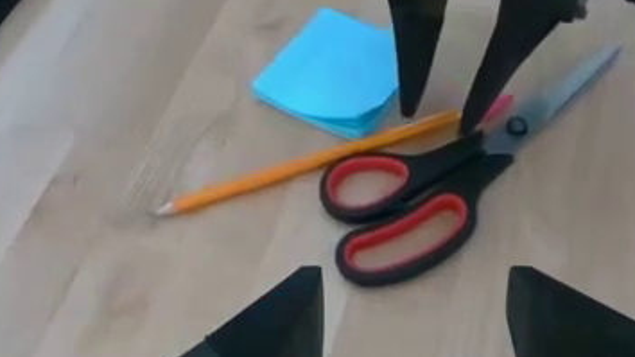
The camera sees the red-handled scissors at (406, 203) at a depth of 28.5 centimetres.
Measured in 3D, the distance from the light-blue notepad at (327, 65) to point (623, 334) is 28.2 centimetres.
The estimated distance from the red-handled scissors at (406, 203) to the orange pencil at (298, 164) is 6.2 centimetres.
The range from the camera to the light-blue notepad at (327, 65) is 33.9 centimetres.
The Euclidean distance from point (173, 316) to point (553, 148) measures 20.6 centimetres.
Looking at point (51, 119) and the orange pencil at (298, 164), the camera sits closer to the orange pencil at (298, 164).
